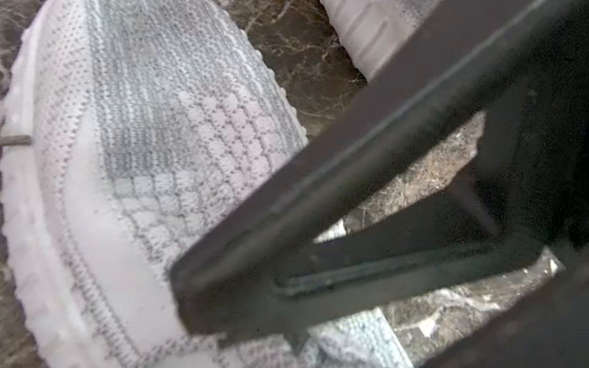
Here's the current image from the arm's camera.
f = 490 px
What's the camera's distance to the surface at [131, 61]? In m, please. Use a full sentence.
The surface at [131, 61] lies at roughly 0.149 m from the camera.
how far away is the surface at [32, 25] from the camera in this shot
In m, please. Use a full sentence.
The surface at [32, 25] appears at a camera distance of 0.158 m.
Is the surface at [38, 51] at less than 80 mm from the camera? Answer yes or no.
No.
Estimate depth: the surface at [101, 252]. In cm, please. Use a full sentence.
Relative to the camera, the surface at [101, 252] sits at a depth of 13.2 cm.
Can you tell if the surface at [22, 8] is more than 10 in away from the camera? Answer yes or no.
No.
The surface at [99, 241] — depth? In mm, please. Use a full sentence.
The z-distance from the camera to the surface at [99, 241] is 132 mm.
